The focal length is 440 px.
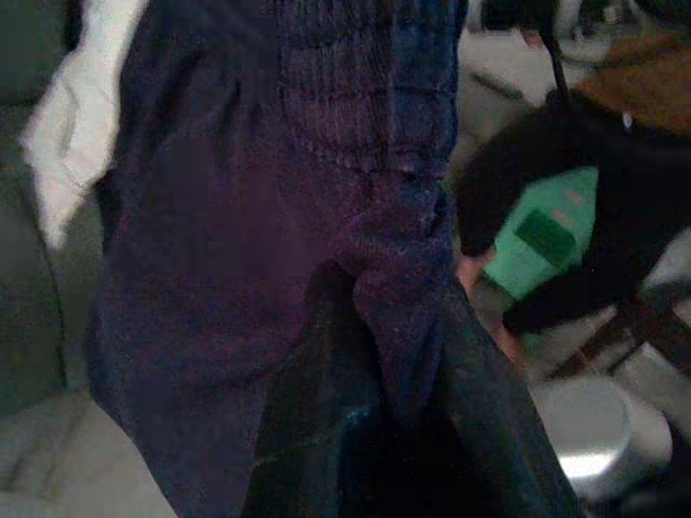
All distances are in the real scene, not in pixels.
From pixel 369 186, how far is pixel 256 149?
62mm

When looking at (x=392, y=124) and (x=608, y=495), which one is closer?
(x=392, y=124)

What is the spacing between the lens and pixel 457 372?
0.06 m

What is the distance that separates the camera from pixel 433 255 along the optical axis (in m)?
0.06

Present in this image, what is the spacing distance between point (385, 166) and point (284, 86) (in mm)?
40

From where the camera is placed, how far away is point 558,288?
3.157 ft

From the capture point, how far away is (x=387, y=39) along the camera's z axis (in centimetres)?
6.8

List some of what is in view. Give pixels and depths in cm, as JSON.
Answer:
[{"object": "cloth", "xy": [379, 215], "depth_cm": 6.6}]

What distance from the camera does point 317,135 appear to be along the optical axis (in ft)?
0.29

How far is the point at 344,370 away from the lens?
0.06 metres

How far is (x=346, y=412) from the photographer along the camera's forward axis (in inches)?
2.16

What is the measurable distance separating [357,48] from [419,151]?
0.02m

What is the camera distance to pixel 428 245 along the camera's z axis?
6.1cm

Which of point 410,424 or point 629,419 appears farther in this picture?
point 629,419

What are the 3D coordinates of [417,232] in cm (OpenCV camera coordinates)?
(1.0, -0.4, 6.2)

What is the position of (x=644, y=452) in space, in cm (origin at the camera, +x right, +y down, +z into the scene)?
(20.9, 13.7, 30.5)

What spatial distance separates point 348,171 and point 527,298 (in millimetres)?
1037
